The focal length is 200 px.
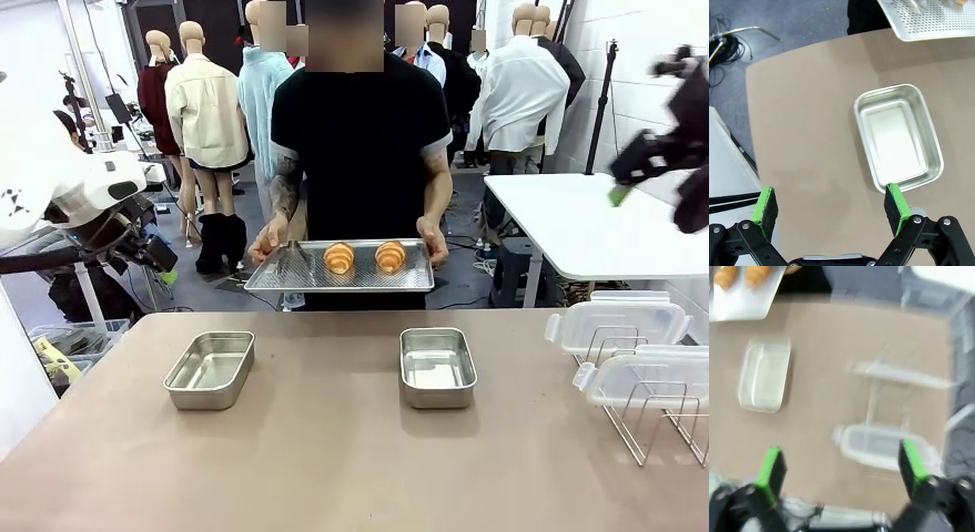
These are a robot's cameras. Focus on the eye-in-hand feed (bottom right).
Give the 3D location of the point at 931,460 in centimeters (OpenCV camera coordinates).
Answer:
(24.0, 16.6, 48.8)

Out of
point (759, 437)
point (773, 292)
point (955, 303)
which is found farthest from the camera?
point (955, 303)

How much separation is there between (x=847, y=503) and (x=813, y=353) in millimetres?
417

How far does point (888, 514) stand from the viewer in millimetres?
477

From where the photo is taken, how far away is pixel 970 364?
1.465 metres

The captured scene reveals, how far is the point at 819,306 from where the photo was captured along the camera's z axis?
562 millimetres

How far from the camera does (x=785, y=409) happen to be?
1.719 ft

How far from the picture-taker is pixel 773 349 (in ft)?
1.796

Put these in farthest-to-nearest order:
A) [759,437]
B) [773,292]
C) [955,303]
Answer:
[955,303]
[759,437]
[773,292]

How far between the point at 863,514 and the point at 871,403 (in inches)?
11.92

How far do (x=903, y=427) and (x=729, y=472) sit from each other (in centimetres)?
52.8

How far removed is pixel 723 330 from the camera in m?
0.574

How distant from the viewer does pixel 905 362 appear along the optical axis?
0.528 meters

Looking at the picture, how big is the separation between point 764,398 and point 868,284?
1421mm

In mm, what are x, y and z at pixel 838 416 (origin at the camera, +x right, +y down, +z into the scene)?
(-9, 45, 515)

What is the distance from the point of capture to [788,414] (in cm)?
52.1

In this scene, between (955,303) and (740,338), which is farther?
(955,303)

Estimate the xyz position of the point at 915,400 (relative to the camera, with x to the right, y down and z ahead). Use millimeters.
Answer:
(194, 3, 512)

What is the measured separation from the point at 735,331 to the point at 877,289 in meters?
1.303

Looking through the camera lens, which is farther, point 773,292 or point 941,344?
point 941,344

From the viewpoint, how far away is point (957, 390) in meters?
1.448

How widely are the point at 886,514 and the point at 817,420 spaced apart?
12.50 inches

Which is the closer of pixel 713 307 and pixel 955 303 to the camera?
pixel 713 307
